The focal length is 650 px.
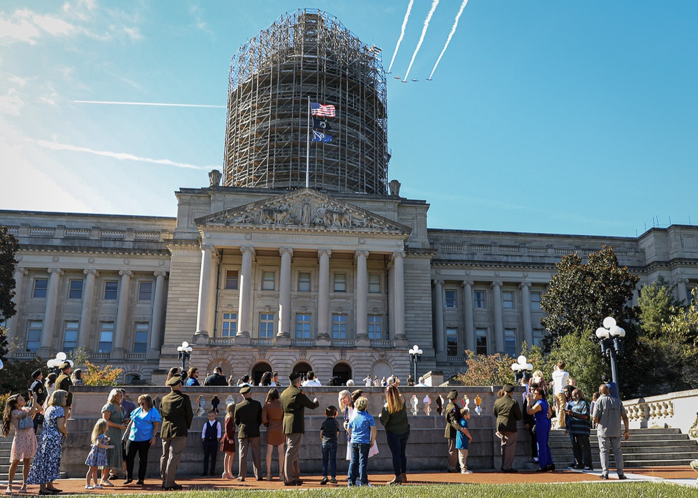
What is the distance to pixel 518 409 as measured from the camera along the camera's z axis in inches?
643

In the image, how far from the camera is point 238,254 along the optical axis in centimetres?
5628

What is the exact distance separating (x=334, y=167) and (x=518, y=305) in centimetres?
2313

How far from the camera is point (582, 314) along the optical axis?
4188cm

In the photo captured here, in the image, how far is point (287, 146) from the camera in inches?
2645

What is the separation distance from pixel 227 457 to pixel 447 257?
50323 mm

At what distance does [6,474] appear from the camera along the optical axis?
1672 centimetres

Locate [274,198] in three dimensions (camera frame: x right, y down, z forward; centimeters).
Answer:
(-621, -422, 5400)

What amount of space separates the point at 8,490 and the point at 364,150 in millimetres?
57761

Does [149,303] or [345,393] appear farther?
[149,303]

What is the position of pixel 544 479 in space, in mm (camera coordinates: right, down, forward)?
(4457, 5252, 14727)

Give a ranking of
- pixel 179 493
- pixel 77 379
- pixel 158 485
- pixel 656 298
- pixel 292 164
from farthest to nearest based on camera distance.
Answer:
1. pixel 292 164
2. pixel 656 298
3. pixel 77 379
4. pixel 158 485
5. pixel 179 493

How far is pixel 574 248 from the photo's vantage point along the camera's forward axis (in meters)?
67.1

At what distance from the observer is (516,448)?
1758 cm

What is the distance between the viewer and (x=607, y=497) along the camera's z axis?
35.9 ft

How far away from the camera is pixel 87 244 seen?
59781 millimetres

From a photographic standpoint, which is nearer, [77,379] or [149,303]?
[77,379]

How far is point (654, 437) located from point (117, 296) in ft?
166

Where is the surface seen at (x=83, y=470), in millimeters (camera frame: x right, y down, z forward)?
(-6793, 5669, 16547)

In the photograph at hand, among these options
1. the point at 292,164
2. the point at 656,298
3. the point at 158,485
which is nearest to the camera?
the point at 158,485

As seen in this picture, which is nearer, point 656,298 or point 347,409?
point 347,409

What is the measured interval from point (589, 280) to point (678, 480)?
28695 mm

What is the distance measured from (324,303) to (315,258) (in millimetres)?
5851
